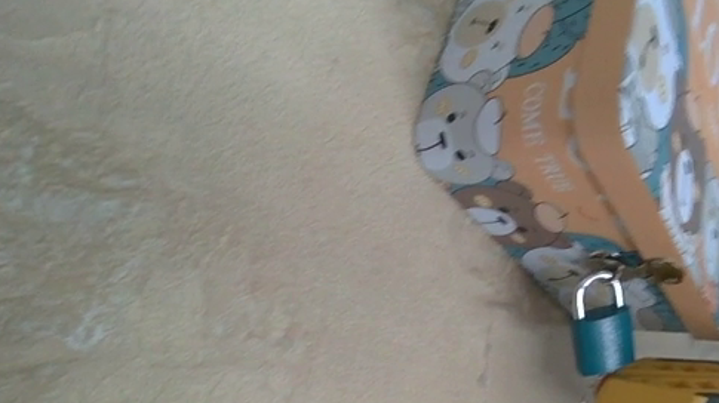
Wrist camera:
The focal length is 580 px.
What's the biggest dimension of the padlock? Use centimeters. 4
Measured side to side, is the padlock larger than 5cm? nope
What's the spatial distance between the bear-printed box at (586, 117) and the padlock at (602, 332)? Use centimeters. 10
